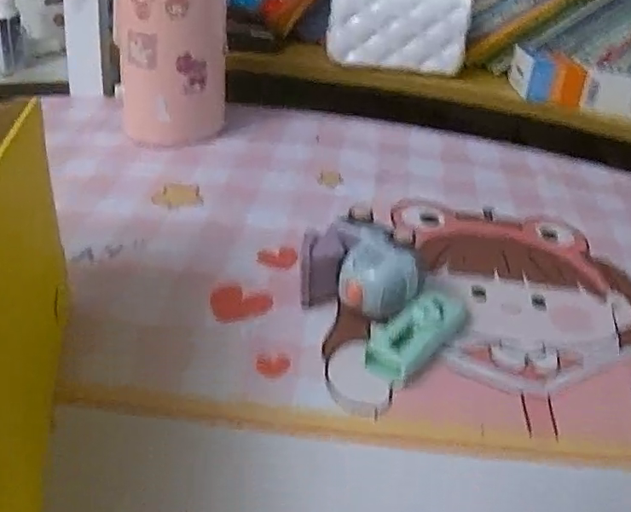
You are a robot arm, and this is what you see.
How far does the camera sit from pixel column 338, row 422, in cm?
Looks like 27.8 cm.

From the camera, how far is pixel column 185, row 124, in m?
The camera is 0.497 m from pixel column 185, row 124.

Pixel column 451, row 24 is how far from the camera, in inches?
21.7 in or so.

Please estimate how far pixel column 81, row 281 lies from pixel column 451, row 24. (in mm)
Estimated: 394 mm.

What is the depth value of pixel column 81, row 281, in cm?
The camera is 35.4 cm from pixel column 81, row 281.

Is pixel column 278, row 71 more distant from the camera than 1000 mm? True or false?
False

